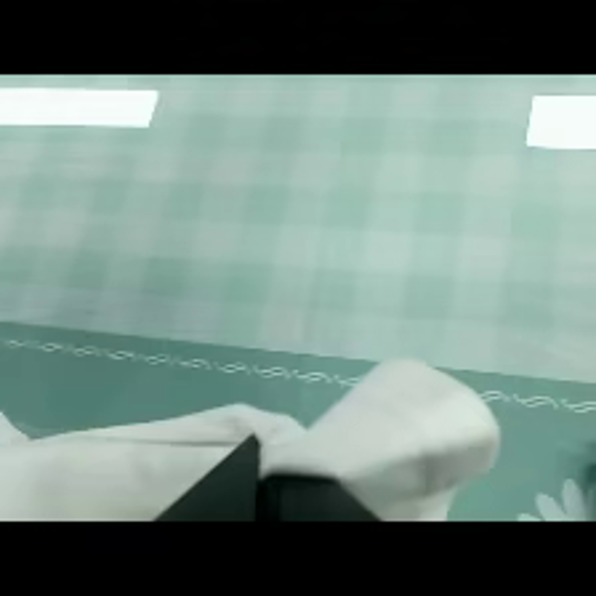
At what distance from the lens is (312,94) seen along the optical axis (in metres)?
0.626

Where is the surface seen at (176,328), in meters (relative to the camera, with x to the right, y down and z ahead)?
(-0.077, -0.002, 0.570)

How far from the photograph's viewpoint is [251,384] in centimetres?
53.6

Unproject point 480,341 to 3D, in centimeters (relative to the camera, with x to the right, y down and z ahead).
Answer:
(18.7, 0.9, 51.5)

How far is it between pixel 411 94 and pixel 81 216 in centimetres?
35.5

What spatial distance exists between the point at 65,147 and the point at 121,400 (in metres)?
0.299

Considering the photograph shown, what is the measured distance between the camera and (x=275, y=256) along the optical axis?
1.890ft

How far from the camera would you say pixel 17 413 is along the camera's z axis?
570 millimetres

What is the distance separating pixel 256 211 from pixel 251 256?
0.048 metres

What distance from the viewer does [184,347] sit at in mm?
561

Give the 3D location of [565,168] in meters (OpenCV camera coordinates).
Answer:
(0.273, -0.145, 0.547)

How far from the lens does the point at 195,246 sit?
0.596 m

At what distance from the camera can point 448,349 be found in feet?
1.700

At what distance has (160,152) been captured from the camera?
63.9cm

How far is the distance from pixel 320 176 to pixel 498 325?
218mm

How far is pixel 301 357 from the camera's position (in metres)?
0.537

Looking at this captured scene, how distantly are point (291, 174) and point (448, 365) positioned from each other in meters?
0.240

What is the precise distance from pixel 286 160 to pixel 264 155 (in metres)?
0.023
